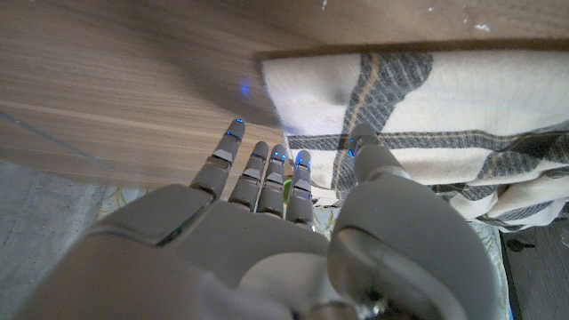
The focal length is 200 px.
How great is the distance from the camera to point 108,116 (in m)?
0.222

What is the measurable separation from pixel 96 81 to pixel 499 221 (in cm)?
66.2

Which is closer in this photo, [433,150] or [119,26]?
[119,26]

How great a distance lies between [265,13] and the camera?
108 millimetres

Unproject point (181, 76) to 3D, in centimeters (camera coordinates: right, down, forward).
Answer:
(-8.4, -6.7, 15.6)

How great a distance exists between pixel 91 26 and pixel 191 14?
0.224ft

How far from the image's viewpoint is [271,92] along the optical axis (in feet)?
0.510

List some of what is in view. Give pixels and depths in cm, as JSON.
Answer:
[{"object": "scarf", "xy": [418, 106], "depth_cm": 16.2}]

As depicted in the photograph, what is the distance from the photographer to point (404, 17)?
0.345 feet

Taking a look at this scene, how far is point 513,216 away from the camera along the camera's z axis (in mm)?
368

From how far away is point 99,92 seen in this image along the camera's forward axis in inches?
7.17

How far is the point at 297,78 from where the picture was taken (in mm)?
140

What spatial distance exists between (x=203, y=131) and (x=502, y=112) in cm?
28.9

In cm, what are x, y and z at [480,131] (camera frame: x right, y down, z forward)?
(18.2, -3.1, 18.7)

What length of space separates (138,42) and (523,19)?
0.223 meters

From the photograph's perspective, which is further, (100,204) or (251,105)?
(100,204)

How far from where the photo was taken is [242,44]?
0.413 feet

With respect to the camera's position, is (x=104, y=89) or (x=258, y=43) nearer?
(x=258, y=43)
